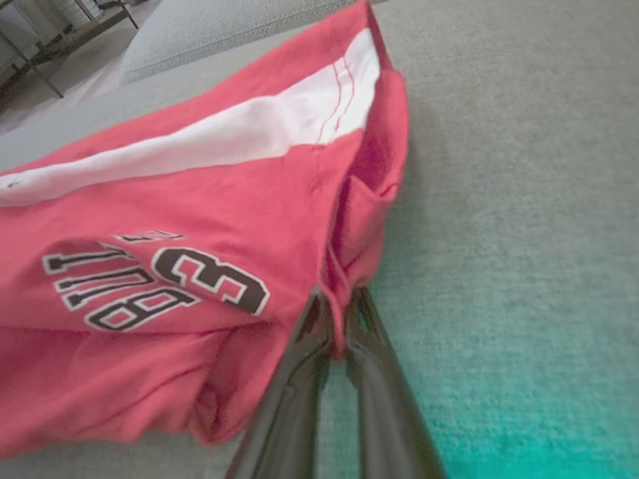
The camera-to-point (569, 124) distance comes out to one hundred sixteen millimetres.
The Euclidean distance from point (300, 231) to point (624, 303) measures ninety-two millimetres.
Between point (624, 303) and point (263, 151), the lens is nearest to point (624, 303).
